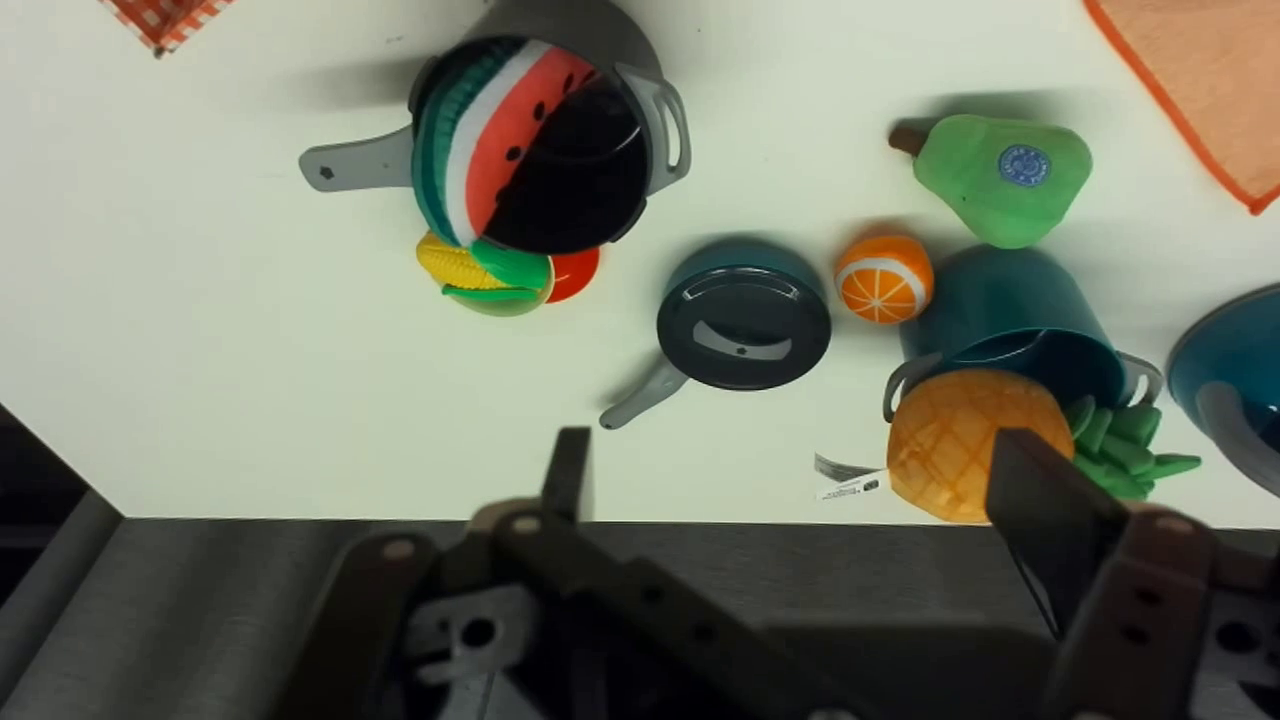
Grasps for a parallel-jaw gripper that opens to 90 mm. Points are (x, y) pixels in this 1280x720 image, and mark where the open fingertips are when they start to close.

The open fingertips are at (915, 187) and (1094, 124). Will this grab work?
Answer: Yes

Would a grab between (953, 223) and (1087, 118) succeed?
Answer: Yes

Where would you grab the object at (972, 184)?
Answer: [[934, 215], [1063, 100]]

